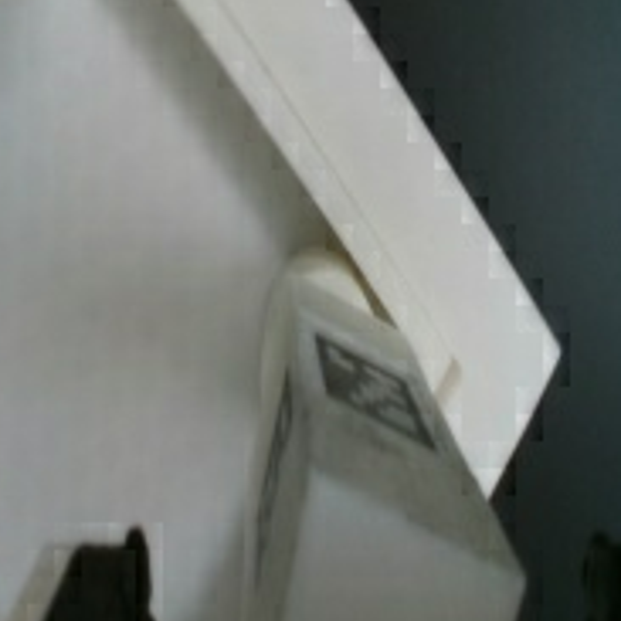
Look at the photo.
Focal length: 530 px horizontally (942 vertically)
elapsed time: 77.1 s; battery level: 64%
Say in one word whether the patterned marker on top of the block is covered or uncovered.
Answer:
Uncovered
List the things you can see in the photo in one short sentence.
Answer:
A white block with dark patterned markers, a pale rounded piece, a white board or frame with a straight edge, and dark gripper tips.
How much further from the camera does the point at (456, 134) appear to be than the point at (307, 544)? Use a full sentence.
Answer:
The difference in camera distance, the point at (456, 134) minus the point at (307, 544), is 9.4 centimeters.
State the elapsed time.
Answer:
77.1 s
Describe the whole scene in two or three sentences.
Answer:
A white block with dark square-patterned markers on its faces sits against a white structure with a raised edge running diagonally across the view. A pale rounded piece is visible behind the block, and a dark grey area fills the right side. Dark gripper tips show at the lower edges of the slightly blurry picture.
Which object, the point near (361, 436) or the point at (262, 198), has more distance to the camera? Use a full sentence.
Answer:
In terms of distance to the camera, between the point near (361, 436) and the point at (262, 198) the larger belongs to the point at (262, 198).
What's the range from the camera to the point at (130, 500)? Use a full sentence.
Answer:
The distance between the lens and the point at (130, 500) is 17.1 centimeters.
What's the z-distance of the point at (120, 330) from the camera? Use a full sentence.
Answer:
The point at (120, 330) appears at a camera distance of 16.4 centimeters.
